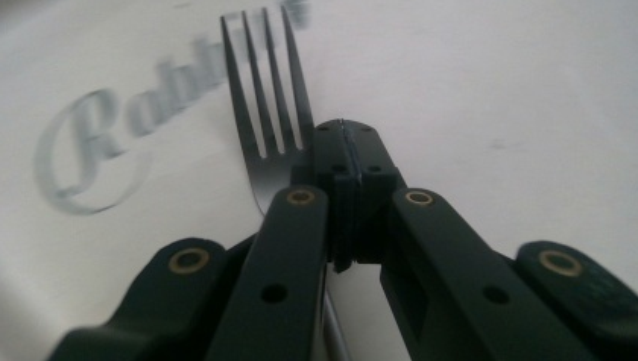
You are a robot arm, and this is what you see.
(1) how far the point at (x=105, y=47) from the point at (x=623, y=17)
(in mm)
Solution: Best guess: 192 mm.
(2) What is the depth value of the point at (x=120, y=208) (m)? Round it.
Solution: Somewhere near 0.10 m.
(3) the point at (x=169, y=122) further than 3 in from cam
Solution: yep
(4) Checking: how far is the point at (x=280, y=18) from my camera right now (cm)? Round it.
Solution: About 11 cm from the camera.
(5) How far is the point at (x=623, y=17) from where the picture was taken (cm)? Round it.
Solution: About 13 cm.
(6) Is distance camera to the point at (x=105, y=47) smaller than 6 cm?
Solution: nope
